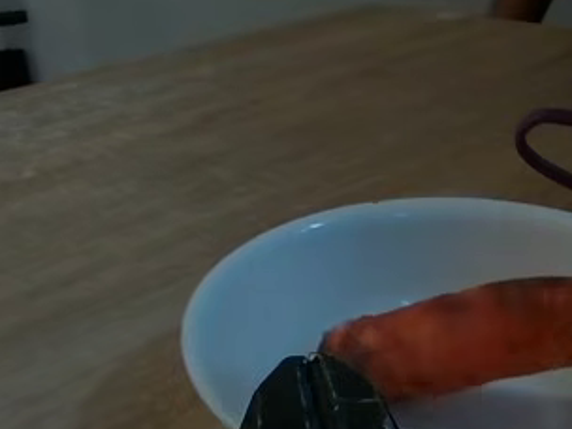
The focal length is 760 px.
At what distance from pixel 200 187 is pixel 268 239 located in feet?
0.61

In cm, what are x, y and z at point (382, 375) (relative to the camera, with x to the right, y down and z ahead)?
(2.9, 4.9, 22.4)

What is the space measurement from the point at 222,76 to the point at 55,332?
15.95 inches

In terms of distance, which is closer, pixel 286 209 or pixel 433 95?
pixel 286 209

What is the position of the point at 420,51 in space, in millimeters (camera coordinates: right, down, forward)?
(122, -148, 716)

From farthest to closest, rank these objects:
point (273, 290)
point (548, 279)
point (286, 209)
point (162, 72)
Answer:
point (162, 72) → point (286, 209) → point (273, 290) → point (548, 279)

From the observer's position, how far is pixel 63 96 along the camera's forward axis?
2.122 feet

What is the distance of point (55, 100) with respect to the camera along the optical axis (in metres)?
0.64

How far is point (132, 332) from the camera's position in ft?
1.00

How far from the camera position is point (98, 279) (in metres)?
0.35

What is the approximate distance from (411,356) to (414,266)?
0.06 metres

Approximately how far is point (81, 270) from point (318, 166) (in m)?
0.17

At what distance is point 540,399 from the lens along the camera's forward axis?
0.795ft

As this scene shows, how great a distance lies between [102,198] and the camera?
438mm

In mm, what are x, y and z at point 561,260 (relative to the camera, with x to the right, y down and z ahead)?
(93, 16, 258)

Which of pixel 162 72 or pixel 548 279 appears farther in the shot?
pixel 162 72

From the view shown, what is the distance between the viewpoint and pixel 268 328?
0.25 m

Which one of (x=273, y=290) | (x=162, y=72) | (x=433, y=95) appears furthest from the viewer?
(x=162, y=72)

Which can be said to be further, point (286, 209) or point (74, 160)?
point (74, 160)

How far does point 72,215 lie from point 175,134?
13.6 cm

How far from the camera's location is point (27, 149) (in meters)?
0.53

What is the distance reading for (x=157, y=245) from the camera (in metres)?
0.38

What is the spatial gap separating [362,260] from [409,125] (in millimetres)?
267
